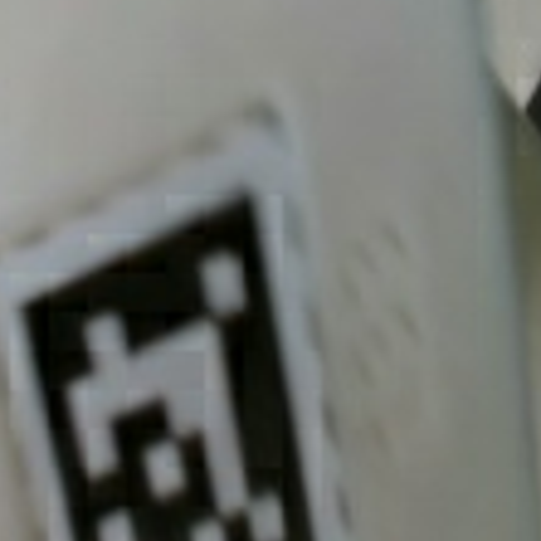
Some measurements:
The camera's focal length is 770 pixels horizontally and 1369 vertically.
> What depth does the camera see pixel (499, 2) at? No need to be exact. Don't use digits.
eight inches
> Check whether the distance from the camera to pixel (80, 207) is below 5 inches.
yep
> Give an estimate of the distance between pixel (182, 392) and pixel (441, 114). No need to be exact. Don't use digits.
one inch
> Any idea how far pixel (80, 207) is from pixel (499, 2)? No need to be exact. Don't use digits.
six inches
